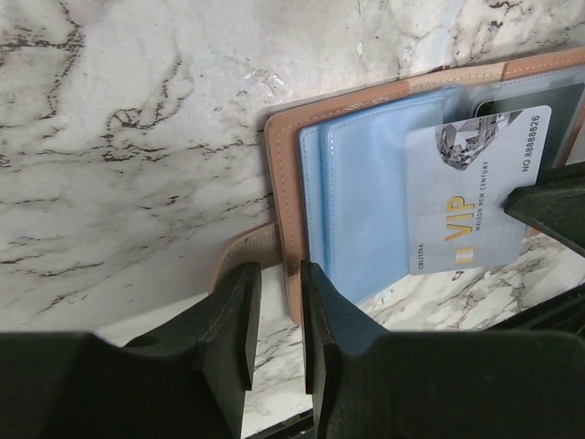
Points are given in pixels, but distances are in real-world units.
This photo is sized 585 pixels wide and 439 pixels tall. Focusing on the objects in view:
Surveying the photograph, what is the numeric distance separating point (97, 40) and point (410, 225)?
13.6 cm

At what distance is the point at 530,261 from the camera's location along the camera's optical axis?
277mm

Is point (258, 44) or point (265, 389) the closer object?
point (258, 44)

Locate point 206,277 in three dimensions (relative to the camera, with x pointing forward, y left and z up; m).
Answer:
(0.144, 0.034, -0.023)

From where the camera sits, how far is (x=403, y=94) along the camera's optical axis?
0.14 meters

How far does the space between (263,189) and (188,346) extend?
0.08 meters

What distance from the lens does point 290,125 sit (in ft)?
0.40

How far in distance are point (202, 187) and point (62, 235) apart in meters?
0.04

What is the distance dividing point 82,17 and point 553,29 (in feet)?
0.60

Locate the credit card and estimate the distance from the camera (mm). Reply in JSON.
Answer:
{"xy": [475, 201], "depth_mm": 162}

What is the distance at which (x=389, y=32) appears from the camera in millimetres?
124

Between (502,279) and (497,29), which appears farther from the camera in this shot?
(502,279)

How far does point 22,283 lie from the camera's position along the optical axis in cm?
11.3

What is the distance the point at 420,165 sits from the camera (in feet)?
0.49

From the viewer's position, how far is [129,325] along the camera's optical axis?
140 millimetres

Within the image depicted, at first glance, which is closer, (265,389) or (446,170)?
(446,170)

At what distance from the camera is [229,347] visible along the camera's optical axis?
91mm

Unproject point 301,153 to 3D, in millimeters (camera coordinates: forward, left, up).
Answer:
(124, -3, 22)
